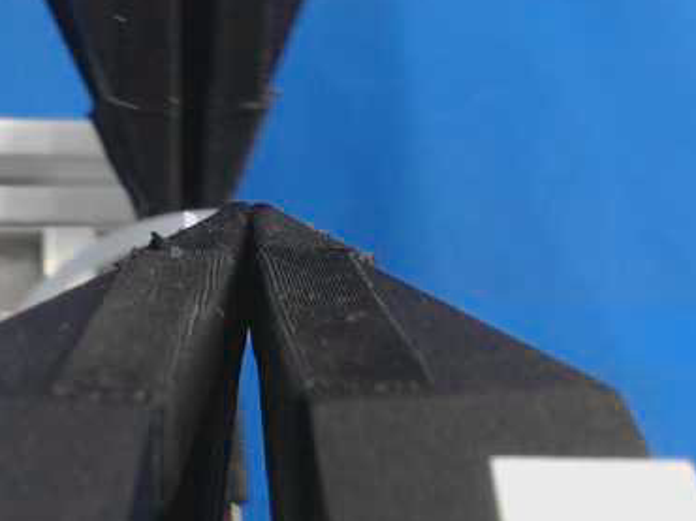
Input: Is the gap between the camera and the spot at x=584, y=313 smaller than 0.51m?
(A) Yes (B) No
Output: A
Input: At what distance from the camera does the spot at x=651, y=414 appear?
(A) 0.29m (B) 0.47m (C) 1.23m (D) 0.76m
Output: A
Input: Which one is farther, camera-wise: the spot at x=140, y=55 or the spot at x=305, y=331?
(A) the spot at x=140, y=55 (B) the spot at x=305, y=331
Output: A
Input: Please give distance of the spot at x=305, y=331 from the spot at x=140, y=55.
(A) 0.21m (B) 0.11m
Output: B
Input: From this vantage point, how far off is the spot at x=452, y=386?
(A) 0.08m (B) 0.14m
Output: A
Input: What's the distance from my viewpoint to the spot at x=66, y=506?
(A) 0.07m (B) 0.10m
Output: A
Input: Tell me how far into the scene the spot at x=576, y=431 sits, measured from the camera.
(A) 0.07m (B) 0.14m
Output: A
